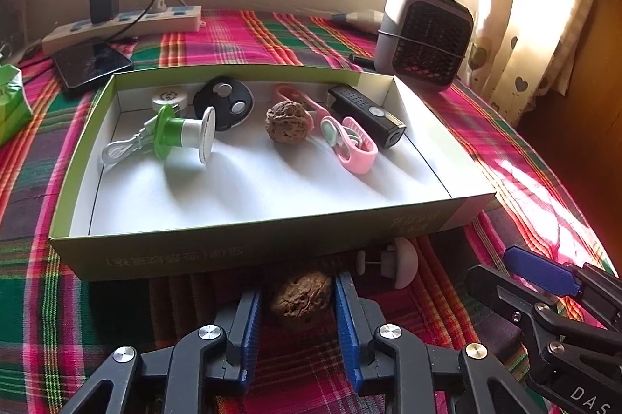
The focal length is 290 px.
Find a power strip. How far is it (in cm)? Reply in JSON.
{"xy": [177, 18], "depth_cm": 30.9}
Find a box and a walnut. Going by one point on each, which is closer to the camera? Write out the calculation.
Box: pixel (144, 216), depth ≈ 13.6 cm
Walnut: pixel (286, 123), depth ≈ 17.4 cm
Comparison: 13.6 < 17.4
Closer to the camera: box
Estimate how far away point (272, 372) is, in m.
0.104
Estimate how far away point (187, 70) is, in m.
0.183
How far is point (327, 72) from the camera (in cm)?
21.9
